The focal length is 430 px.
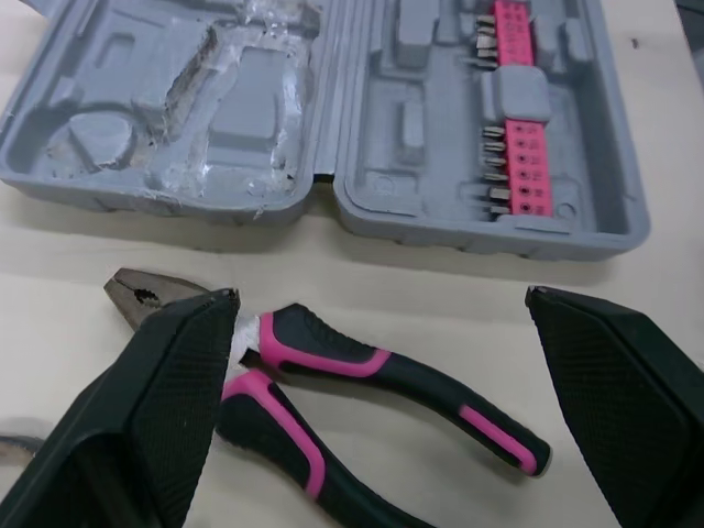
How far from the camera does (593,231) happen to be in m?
0.161

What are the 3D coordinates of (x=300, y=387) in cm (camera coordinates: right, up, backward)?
(-1.7, -4.2, -14.8)

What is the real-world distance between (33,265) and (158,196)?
0.198 feet

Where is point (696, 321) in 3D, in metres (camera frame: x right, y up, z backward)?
(0.127, -0.020, -0.154)

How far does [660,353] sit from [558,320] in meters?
0.024

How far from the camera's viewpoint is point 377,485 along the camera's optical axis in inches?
5.42

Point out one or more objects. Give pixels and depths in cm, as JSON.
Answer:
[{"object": "pliers", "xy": [405, 377], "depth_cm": 13.6}, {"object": "case", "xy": [329, 111], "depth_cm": 18.5}]

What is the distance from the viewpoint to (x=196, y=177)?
16.9cm

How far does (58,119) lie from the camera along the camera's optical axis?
17.5 cm

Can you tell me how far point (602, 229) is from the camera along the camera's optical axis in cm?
16.0

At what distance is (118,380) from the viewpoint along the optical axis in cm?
6.0

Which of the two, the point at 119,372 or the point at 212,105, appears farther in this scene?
the point at 212,105

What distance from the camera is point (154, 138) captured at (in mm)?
177

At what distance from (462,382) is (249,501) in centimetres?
8.0

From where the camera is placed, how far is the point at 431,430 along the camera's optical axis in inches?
5.67

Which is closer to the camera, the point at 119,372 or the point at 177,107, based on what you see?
the point at 119,372

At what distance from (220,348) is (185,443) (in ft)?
0.079
